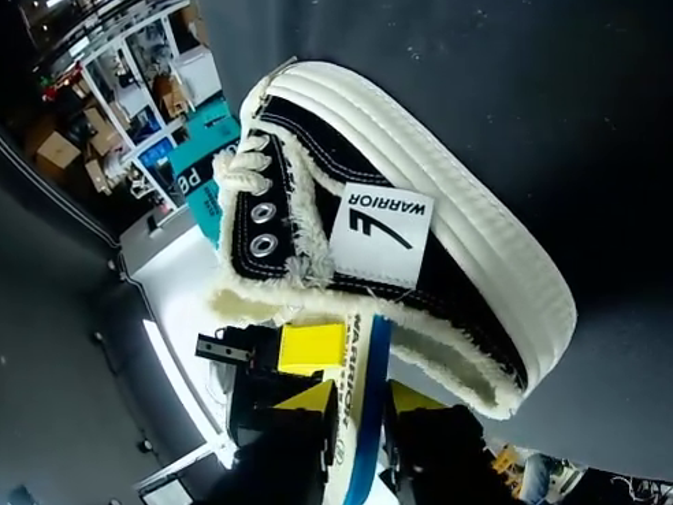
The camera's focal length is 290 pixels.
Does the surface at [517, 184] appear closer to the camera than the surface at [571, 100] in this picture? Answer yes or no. no
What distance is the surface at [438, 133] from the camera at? 0.113m
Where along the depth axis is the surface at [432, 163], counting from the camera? 0.109m
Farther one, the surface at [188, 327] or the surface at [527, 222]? the surface at [188, 327]
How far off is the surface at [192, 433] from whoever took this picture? 2.278m
